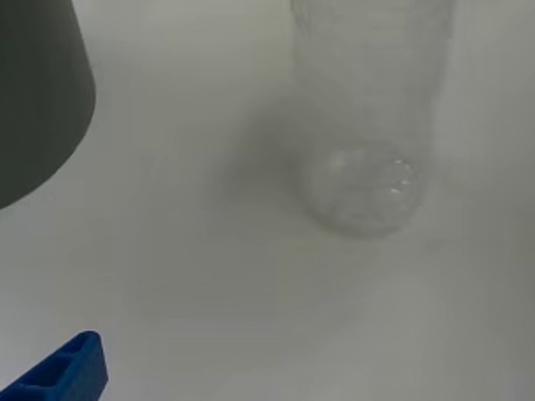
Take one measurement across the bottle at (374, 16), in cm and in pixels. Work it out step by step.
Actual size ≈ 6.0 cm
Edge pixels: (294, 21), (451, 12)
Apparent size = √((451 - 294)² + (21 - 12)²) = 157 px
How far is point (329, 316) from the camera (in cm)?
32.8
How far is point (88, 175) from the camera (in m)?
0.38
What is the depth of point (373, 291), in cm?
33.6
